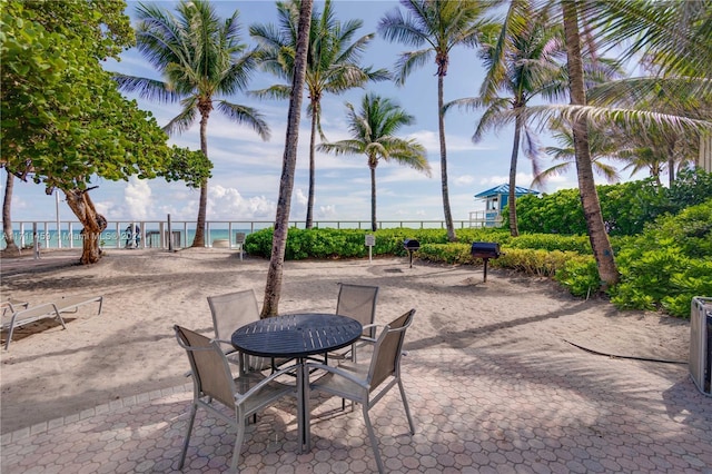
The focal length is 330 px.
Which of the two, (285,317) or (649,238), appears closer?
(285,317)

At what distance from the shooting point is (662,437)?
246 cm

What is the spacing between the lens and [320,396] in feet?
10.2

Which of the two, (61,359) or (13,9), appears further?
(61,359)

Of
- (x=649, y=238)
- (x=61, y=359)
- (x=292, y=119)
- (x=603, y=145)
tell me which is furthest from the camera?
(x=603, y=145)

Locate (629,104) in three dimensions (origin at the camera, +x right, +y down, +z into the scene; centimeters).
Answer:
(491, -239, 586)

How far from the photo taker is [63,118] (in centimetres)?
299

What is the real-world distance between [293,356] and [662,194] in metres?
11.8

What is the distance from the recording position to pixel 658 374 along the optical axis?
356 centimetres

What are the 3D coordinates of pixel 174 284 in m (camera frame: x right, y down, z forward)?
(-4.42, 1.15, 7.91)

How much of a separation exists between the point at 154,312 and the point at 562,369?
650 cm

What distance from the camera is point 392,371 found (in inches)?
102

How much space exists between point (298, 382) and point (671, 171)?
2192cm

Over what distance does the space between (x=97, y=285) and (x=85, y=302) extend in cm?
267

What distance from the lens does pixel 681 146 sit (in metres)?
13.5

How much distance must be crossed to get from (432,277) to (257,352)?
7.29 meters

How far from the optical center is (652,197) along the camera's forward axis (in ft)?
31.0

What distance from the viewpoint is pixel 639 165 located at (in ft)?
73.0

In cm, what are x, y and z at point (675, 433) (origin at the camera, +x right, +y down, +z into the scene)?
(247, 152, 252)

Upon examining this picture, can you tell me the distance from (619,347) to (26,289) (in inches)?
450

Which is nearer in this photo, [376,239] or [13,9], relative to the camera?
[13,9]

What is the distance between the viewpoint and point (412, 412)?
9.25 feet

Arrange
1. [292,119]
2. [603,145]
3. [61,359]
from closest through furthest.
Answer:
[61,359], [292,119], [603,145]
